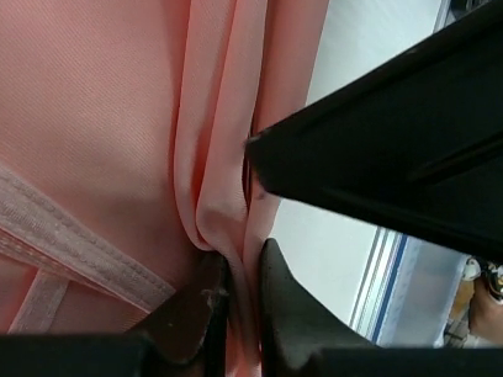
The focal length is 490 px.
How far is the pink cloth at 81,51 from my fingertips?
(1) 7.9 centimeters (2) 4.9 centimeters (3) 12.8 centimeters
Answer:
1
